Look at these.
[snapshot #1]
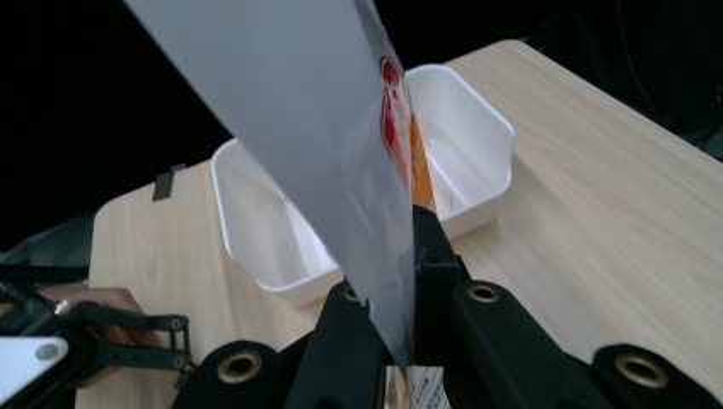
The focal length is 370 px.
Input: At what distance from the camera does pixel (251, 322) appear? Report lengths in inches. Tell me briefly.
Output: The depth of pixel (251, 322) is 12.8 inches.
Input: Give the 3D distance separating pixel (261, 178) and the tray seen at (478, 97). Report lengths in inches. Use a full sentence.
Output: The straight-line distance between pixel (261, 178) and the tray seen at (478, 97) is 8.6 inches.
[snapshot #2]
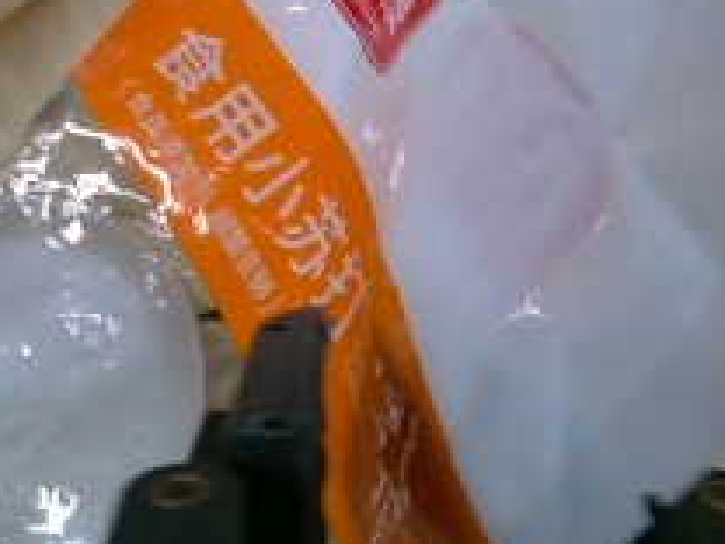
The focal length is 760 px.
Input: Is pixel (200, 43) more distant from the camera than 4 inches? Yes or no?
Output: yes
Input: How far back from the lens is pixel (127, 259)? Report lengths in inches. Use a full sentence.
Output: The distance from the camera to pixel (127, 259) comes out to 5.6 inches.
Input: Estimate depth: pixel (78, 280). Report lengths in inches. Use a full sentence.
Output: Relative to the camera, pixel (78, 280) sits at a depth of 5.6 inches.
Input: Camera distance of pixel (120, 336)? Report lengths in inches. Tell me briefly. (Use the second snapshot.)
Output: Pixel (120, 336) lies at roughly 5.4 inches from the camera.
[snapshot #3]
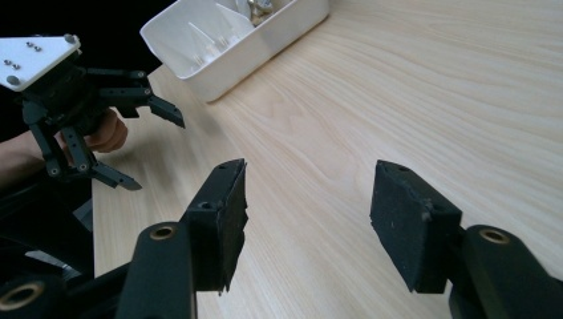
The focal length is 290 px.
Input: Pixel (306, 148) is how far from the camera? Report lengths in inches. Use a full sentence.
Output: From where the picture was taken, pixel (306, 148) is about 10.5 inches away.
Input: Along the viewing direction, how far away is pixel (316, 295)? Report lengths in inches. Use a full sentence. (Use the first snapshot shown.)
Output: From where the picture was taken, pixel (316, 295) is about 12.2 inches away.
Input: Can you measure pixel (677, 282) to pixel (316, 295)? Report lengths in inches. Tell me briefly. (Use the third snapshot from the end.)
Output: The straight-line distance between pixel (677, 282) and pixel (316, 295) is 11.1 inches.
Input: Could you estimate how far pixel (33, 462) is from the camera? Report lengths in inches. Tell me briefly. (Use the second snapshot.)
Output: Judging by eye, pixel (33, 462) is 5.2 inches from the camera.
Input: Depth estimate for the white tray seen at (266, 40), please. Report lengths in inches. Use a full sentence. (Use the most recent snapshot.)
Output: The white tray seen at (266, 40) sits 14.2 inches from the camera.
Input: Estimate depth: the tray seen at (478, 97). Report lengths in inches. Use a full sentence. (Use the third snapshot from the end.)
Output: The photo places the tray seen at (478, 97) at a depth of 12.3 inches.
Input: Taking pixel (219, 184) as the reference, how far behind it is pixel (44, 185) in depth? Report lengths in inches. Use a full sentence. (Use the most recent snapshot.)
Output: The depth offset of pixel (44, 185) relative to pixel (219, 184) is 11.1 inches.
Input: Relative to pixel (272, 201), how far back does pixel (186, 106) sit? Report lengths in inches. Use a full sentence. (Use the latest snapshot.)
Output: From the camera, pixel (186, 106) is more distant than pixel (272, 201) by 6.5 inches.
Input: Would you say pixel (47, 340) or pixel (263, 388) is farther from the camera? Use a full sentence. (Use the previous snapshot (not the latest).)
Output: Of pixel (47, 340) and pixel (263, 388), the camera is farther from pixel (47, 340).
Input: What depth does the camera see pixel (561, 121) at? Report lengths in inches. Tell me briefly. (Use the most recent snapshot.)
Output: Pixel (561, 121) has a depth from the camera of 7.3 inches.
